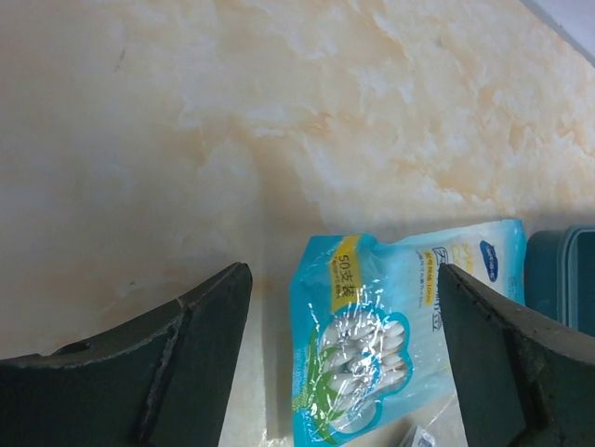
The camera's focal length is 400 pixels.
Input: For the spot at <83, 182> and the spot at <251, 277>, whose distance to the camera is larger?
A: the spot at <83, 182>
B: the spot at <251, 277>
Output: B
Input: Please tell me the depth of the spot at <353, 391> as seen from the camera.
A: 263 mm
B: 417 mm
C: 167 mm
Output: C
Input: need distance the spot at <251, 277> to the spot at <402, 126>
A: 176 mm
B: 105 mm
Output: B
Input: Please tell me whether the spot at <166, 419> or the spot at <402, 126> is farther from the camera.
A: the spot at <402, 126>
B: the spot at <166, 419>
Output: A
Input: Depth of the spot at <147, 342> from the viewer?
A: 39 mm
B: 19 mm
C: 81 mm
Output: C
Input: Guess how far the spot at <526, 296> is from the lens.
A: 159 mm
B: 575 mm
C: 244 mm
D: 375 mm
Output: C
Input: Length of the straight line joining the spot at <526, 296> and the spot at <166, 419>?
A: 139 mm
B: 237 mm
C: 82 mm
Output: B
